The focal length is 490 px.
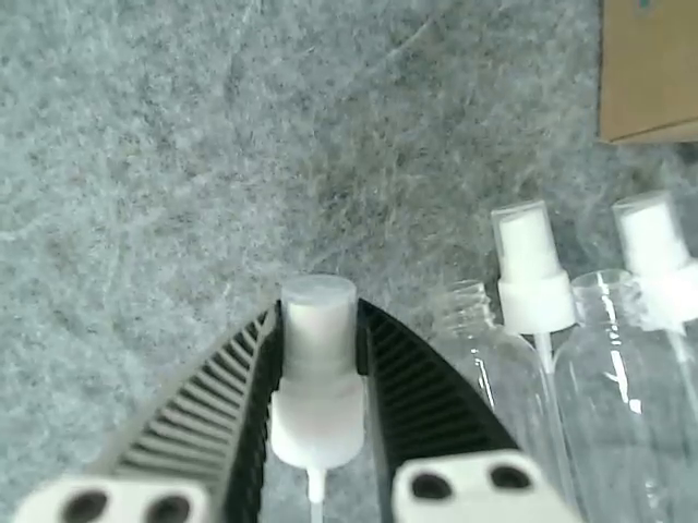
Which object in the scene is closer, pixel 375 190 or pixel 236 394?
pixel 236 394

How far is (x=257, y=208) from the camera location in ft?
0.58

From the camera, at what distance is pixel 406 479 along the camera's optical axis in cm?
7.5

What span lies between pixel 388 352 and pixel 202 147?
0.11 meters

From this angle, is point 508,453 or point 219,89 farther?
point 219,89

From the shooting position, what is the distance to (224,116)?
174 millimetres

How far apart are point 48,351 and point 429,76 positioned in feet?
0.56

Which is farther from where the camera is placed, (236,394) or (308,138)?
(308,138)

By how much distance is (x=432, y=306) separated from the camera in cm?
18.0

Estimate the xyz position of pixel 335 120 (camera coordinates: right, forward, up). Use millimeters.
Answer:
(-4, 174, 52)

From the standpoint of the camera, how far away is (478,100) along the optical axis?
0.17 metres

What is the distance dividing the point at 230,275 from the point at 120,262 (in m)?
0.04

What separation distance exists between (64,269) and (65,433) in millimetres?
61

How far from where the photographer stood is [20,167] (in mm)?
177

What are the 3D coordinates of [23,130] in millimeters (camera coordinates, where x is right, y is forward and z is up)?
(-115, 175, 48)

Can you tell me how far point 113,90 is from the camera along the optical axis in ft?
0.57

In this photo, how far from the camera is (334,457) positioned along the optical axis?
13.4 centimetres

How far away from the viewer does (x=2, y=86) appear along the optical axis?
0.568 ft

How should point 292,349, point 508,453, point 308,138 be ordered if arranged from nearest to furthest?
point 508,453 → point 292,349 → point 308,138

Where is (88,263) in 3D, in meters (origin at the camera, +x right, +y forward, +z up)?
(-0.094, 0.180, 0.001)

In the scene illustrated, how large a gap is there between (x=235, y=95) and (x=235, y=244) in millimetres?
52

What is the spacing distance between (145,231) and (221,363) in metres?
0.09

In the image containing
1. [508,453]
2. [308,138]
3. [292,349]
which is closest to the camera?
[508,453]
